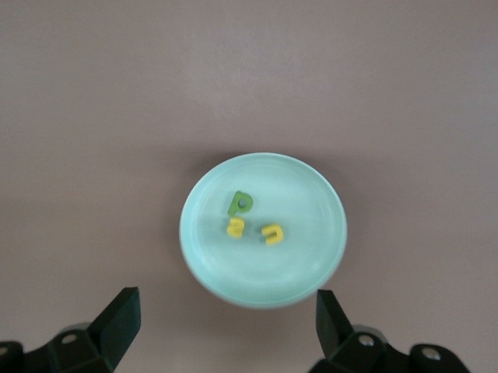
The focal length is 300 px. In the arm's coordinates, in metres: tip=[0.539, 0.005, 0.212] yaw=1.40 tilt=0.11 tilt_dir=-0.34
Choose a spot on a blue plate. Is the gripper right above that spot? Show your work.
Blue plate: pixel (253, 273)
Going straight down, the gripper lands at: (243, 199)
Gap right in the picture ~ 0.011 m
Gap up in the picture ~ -0.101 m
Picture right, in the arm's axes = (cos(yaw), sin(yaw)) = (cos(1.40), sin(1.40)) = (0.170, 0.985)
Picture up, in the arm's axes = (-sin(yaw), cos(yaw)) = (-0.985, 0.170)
Move = gap right * picture right + gap up * picture up = 0.011 * (0.170, 0.985) + (-0.101) * (-0.985, 0.170) = (0.101, -0.006) m
Goal = tip + move = (0.539, 0.005) + (0.101, -0.006) = (0.640, -0.001) m
Distance to move = sqrt(0.101**2 + (-0.006)**2) = 0.101 m
Lined up (within 0.02 m)? 0.101 >= 0.02, so no
